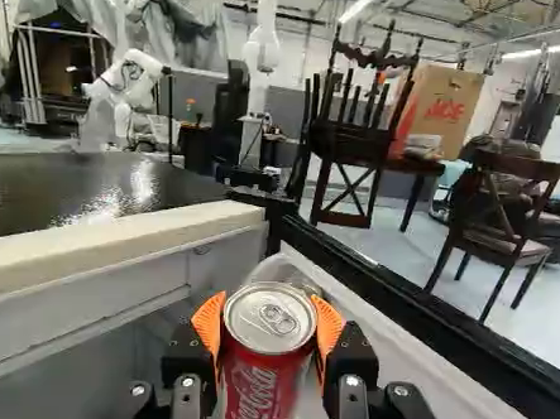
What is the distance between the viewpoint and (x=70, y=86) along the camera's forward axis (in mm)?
4664

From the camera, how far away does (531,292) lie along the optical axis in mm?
2139

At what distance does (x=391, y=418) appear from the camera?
10.6cm

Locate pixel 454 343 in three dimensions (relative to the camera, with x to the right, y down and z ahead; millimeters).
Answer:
(132, 101, 217)

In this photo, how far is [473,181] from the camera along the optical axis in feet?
5.992

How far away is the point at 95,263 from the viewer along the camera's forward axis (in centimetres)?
24.2

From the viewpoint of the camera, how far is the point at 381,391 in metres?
0.120

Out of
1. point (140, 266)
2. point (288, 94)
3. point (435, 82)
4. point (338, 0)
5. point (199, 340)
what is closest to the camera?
point (199, 340)

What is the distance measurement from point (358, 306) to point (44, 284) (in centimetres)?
26.2

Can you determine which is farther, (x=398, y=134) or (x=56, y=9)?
(x=56, y=9)

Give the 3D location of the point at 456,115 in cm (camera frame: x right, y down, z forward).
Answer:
(132.4, -68.7, 242.2)

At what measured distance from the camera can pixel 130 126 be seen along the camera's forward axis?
2.348 metres

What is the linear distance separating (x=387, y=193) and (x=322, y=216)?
2097 millimetres

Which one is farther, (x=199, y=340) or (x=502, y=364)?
(x=502, y=364)

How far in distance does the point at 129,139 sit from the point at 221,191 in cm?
223.1

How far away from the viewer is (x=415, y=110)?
239.9 cm

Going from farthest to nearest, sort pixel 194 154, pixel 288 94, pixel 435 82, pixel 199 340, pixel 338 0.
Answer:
pixel 338 0 > pixel 288 94 > pixel 194 154 > pixel 435 82 > pixel 199 340

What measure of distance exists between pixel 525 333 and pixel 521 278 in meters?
0.922

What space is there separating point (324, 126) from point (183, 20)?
2541 mm

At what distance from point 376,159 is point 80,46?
4281 mm

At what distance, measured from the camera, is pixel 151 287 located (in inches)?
15.57

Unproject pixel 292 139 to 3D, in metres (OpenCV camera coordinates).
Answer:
(0.143, -0.768, 3.588)

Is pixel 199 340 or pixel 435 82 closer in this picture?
pixel 199 340
